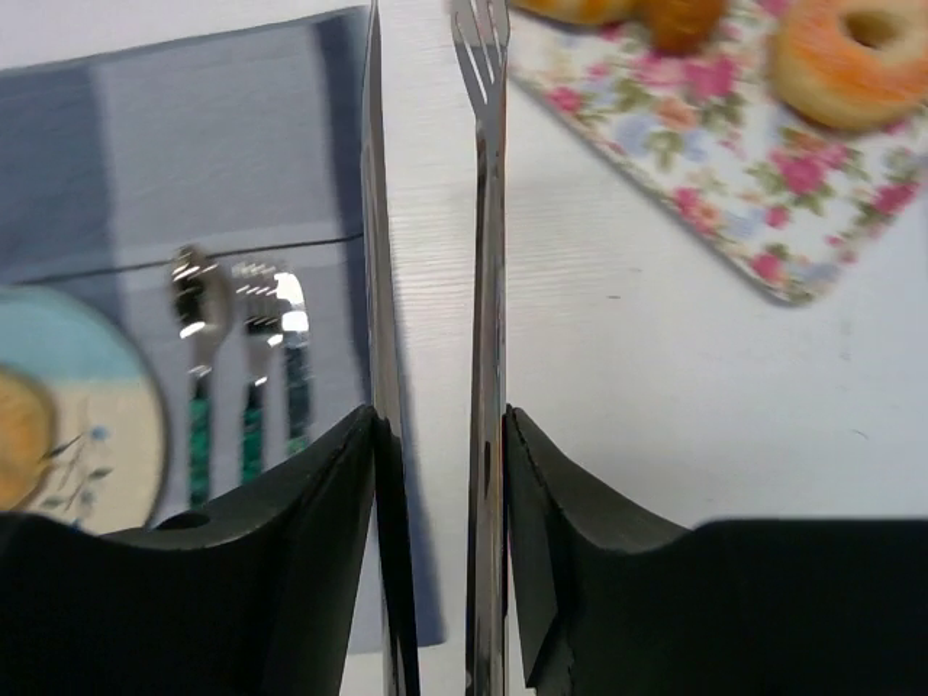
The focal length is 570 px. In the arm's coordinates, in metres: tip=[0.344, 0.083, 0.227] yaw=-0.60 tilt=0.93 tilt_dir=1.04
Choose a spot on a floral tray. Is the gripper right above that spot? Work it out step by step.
Floral tray: at (696, 158)
Going straight down, the gripper lands at: (485, 397)
Error right in the image ~ 0.130 m
Error up in the image ~ 0.148 m
Image right, in the arm's axes = (cos(yaw), sin(yaw)) = (cos(-0.60), sin(-0.60)) = (0.825, -0.565)
Image up, in the arm's axes = (-sin(yaw), cos(yaw)) = (0.565, 0.825)
Move = error right * image right + error up * image up = 0.130 * (0.825, -0.565) + 0.148 * (0.565, 0.825) = (0.191, 0.049) m
Goal = tip + move = (0.344, 0.083) + (0.191, 0.049) = (0.535, 0.132) m
Distance to move = sqrt(0.191**2 + 0.049**2) = 0.197 m
Lined up (within 0.02 m)? 0.197 >= 0.02, so no
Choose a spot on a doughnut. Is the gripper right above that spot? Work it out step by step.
Doughnut: at (856, 58)
Going straight down, the gripper lands at: (485, 397)
Error right in the image ~ 0.210 m
Error up in the image ~ 0.192 m
Image right, in the arm's axes = (cos(yaw), sin(yaw)) = (cos(-0.60), sin(-0.60)) = (0.825, -0.565)
Image up, in the arm's axes = (-sin(yaw), cos(yaw)) = (0.565, 0.825)
Move = error right * image right + error up * image up = 0.210 * (0.825, -0.565) + 0.192 * (0.565, 0.825) = (0.282, 0.040) m
Goal = tip + move = (0.344, 0.083) + (0.282, 0.040) = (0.626, 0.123) m
Distance to move = sqrt(0.282**2 + 0.040**2) = 0.285 m
Lined up (within 0.02 m)? 0.285 >= 0.02, so no
